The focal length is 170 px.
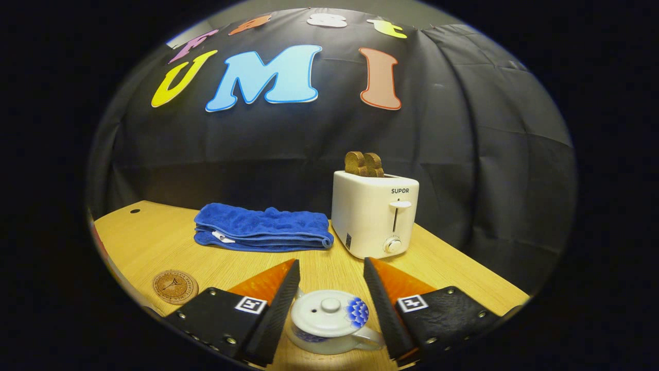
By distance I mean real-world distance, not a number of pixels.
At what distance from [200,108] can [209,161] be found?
0.683 ft

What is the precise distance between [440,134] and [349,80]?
360mm

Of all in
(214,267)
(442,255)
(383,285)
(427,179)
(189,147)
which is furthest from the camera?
(427,179)

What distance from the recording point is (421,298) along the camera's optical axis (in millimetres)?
66

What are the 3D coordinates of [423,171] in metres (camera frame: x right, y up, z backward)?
(0.328, 0.116, -0.493)

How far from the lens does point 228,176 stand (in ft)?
1.376

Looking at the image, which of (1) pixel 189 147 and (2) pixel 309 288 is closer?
(2) pixel 309 288

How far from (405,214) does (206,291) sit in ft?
0.891

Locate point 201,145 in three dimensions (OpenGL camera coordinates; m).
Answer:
(-0.366, 0.190, -0.374)

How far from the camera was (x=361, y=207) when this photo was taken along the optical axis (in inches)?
9.90

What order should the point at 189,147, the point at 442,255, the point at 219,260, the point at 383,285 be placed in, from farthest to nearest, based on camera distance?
the point at 189,147, the point at 442,255, the point at 219,260, the point at 383,285

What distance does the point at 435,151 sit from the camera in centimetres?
45.9

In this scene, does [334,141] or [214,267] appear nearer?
[214,267]

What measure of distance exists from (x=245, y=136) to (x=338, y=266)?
1.368 feet

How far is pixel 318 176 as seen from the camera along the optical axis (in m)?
0.457

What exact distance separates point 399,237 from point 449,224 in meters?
0.361

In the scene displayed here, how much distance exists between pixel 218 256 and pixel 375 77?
689 mm

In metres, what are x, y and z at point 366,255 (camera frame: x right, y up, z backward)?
(0.069, -0.103, -0.268)

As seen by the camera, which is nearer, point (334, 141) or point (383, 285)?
point (383, 285)

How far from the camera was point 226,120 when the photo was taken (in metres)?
0.363

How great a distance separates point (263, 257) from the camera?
265 millimetres

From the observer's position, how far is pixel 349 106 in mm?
410

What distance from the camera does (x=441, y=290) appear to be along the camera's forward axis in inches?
2.67
